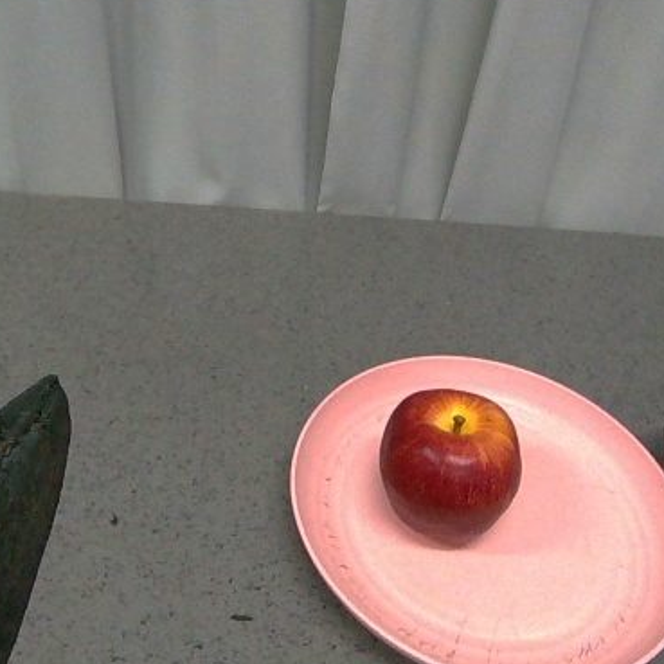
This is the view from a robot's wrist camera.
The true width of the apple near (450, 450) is 2.9 in.
